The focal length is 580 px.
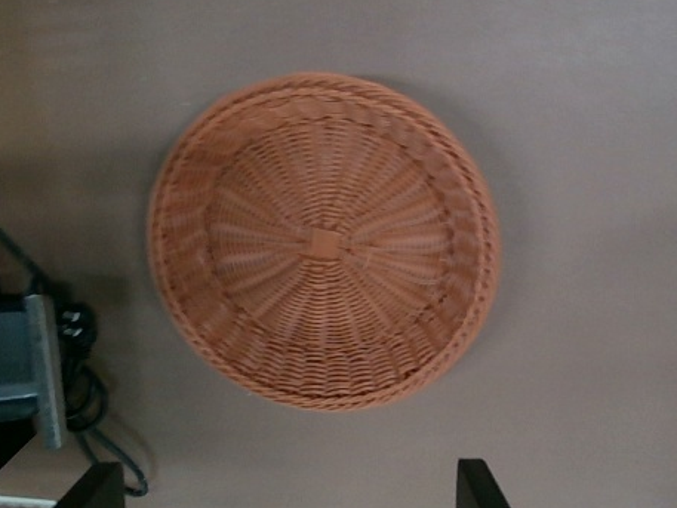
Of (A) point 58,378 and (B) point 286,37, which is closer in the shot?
(B) point 286,37

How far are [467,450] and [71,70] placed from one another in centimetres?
51.7

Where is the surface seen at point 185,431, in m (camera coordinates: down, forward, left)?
(0.187, 0.617, 0.160)

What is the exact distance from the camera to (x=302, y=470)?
24.15 inches

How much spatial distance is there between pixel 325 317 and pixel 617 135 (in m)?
0.301

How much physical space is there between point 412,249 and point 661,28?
0.267 meters

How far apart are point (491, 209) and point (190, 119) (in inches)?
10.66

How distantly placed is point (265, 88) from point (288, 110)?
0.031 meters

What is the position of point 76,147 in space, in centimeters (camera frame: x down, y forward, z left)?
(-9.7, 53.3, 23.7)

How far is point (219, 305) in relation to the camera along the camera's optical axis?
0.538 m

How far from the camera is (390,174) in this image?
0.485 meters

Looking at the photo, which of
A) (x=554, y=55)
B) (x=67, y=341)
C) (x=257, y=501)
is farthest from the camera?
(x=257, y=501)

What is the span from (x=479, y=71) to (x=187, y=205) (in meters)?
0.270

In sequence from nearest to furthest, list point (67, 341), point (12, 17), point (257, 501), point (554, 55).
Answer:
point (554, 55) < point (12, 17) < point (67, 341) < point (257, 501)

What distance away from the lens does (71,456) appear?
0.648 m

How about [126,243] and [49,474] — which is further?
[49,474]

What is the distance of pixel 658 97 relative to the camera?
0.451 m

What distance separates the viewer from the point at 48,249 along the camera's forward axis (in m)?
0.570

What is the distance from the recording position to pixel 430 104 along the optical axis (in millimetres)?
478

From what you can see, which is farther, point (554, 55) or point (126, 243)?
point (126, 243)

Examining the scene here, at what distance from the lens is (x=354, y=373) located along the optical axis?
0.532 metres

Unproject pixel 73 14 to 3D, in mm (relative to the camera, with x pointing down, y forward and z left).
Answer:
(-203, 496, 224)

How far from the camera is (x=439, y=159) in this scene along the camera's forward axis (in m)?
0.449
